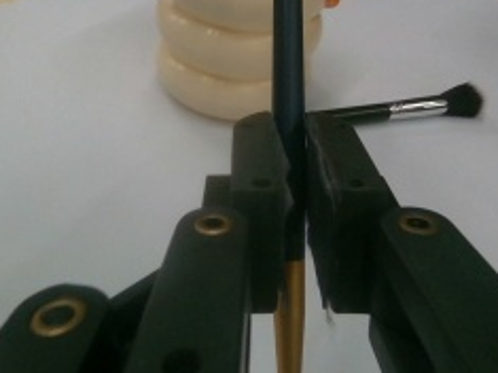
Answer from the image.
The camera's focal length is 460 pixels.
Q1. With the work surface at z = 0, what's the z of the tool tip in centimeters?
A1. 11.3 centimeters.

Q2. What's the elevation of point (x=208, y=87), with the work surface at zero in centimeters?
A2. 2.6 centimeters.

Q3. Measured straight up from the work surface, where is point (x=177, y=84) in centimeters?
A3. 1.9 centimeters.

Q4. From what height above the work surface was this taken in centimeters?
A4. 19.2 centimeters.

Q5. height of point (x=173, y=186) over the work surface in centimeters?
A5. 0.0 centimeters.

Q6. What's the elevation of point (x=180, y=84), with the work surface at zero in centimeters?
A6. 2.0 centimeters.

